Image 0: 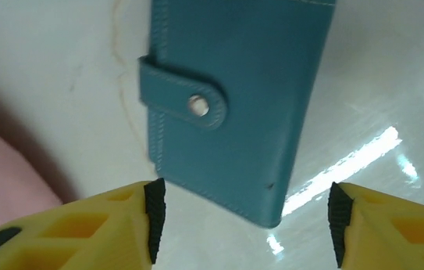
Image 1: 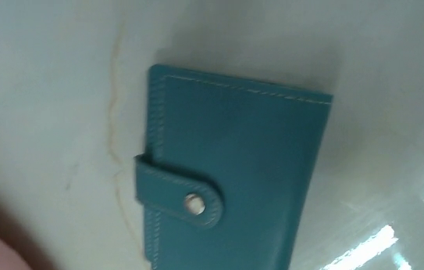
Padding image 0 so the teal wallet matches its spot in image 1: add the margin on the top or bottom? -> top
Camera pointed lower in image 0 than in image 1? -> yes
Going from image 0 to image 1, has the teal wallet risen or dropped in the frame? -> dropped
